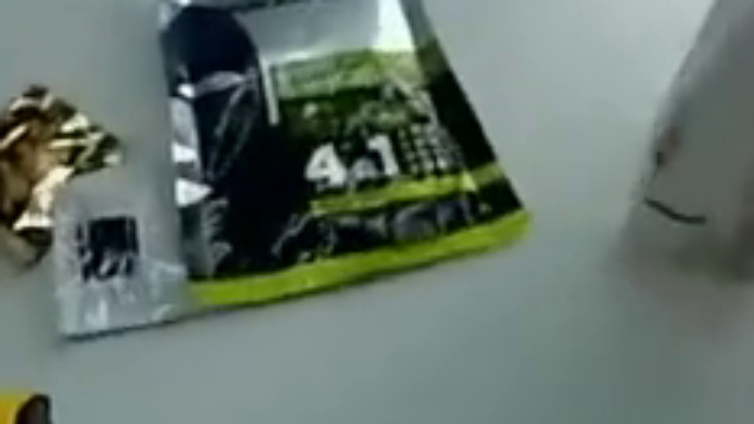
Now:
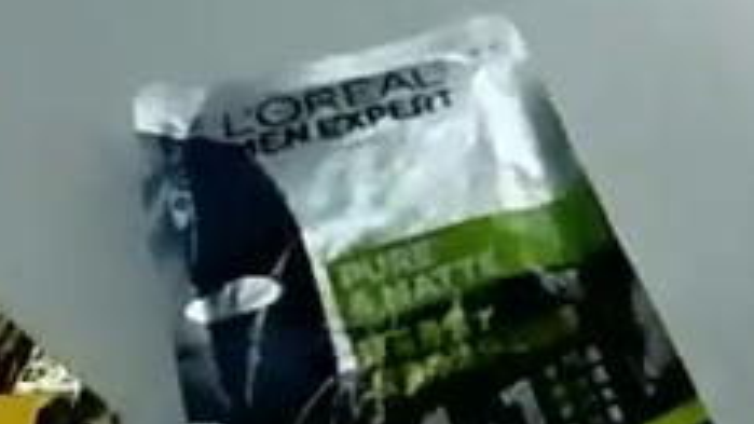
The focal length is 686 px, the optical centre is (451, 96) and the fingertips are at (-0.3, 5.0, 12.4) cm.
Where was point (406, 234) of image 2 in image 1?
[321, 56]
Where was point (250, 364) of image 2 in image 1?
[216, 117]
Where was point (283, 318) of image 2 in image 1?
[241, 96]
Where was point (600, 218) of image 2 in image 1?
[442, 62]
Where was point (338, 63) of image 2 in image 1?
out of view
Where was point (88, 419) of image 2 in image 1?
[106, 150]
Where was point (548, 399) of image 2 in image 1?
[398, 149]
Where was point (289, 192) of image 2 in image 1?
[253, 33]
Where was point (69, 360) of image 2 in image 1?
[97, 119]
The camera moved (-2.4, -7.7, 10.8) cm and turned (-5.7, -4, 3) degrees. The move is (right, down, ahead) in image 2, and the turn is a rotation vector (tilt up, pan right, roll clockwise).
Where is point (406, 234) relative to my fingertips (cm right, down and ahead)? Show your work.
Same point in image 1: (321, 56)
Lens distortion: small
Without the rotation = (321, 56) rotated by (5.7, 4, -3) degrees = (365, -7)
Shift in y = -7 − 234 = -241 px
Pixels from centre = -7 − 96 = -103 px
Depth = (focal length × move down − pixels from centre × move ahead) / shift = (686 × (-7.7) − (-103) × 10.8) / (-241) = (-5282.2 − (-1112.4)) / (-241) = -4169.8 / (-241) = 17.3 cm
Right of the camera = (x − centre x) × depth / focal length = (406 − 451) × 17.3 / 686 = -1.1 cm
Down from the camera = (y − centre y) × depth / focal length = (234 − 96) × 17.3 / 686 = 3.5 cm
Offset = (right, down, depth) − fingertips = (-1.1, 3.5, 17.3) − (-0.3, 5.0, 12.4) = (-0.8, -1.5, 4.9) cm
Is that point where the fingertips would close? no
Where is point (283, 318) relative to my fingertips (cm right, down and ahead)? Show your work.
Same point in image 1: (241, 96)
Lens distortion: large, but it has little effect on this depth
Without the rotation = (241, 96) rotated by (5.7, 4, -3) degrees = (290, 38)
Shift in y = 38 − 318 = -280 px
Pixels from centre = 38 − 96 = -58 px
Depth = (focal length × move down − pixels from centre × move ahead) / shift = (686 × (-7.7) − (-58) × 10.8) / (-280) = (-5282.2 − (-626.4)) / (-280) = -4655.8 / (-280) = 16.6 cm
Right of the camera ≈ -4.3 cm
Down from the camera ≈ 5.7 cm
Offset = (right, down, depth) − fingertips = (-4.3, 5.7, 16.6) − (-0.3, 5.0, 12.4) = (-4.0, 0.7, 4.2) cm
Is that point where the fingertips would close? no
